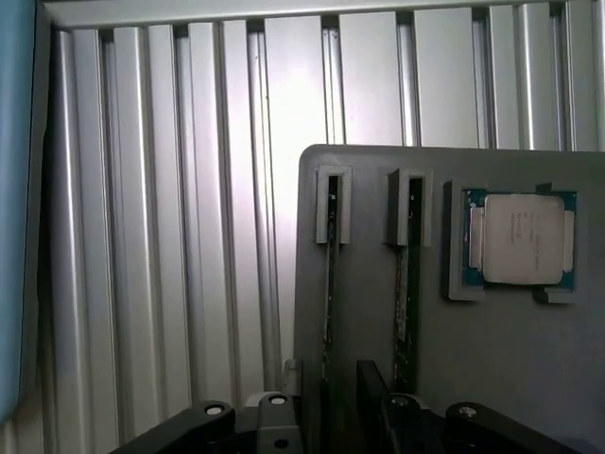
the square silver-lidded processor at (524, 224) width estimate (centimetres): 3.8
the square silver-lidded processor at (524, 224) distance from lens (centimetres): 17.3
